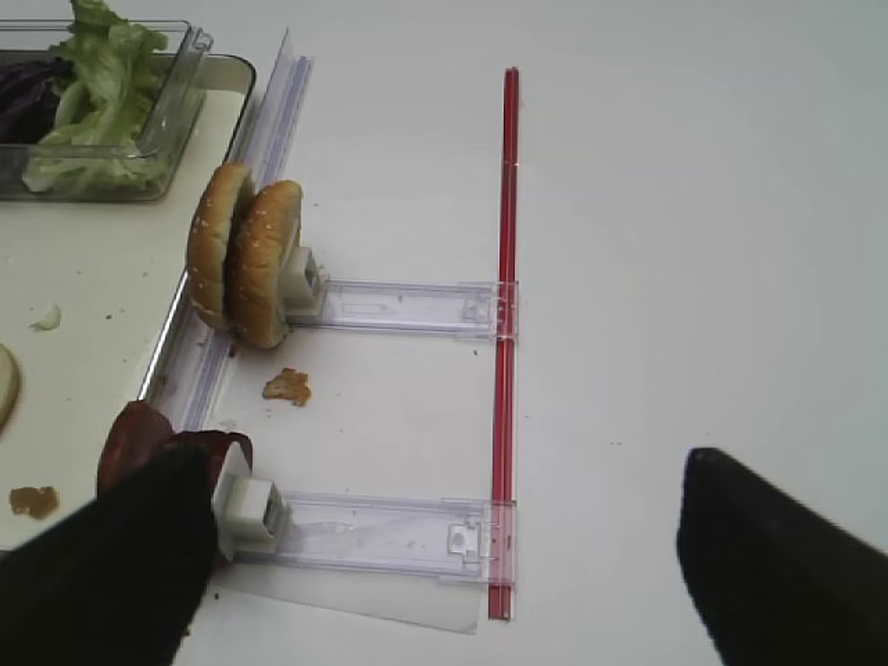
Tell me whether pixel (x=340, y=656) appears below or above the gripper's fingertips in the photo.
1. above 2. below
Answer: 2.
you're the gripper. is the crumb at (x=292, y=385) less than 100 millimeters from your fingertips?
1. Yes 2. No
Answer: 2.
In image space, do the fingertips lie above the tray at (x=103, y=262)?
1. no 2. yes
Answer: 1.
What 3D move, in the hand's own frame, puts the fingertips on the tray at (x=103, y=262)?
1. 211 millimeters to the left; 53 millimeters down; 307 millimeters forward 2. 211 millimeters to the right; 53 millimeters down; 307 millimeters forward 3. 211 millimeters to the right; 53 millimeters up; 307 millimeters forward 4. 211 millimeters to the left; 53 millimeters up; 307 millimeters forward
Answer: 1.
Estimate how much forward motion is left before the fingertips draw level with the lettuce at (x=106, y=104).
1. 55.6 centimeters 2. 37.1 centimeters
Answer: 2.
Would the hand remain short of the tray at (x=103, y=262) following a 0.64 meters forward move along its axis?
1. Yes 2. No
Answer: 2.
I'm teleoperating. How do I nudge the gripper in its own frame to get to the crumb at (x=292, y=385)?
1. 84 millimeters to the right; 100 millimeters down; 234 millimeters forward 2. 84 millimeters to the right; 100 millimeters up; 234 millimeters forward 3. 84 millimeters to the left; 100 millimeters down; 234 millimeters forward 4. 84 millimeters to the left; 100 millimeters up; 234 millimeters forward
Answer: 3.
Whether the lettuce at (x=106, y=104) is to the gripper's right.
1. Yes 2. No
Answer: 2.
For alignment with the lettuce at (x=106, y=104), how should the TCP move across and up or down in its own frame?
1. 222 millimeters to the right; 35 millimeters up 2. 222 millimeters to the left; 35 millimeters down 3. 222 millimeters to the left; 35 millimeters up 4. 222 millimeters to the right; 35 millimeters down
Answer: 3.
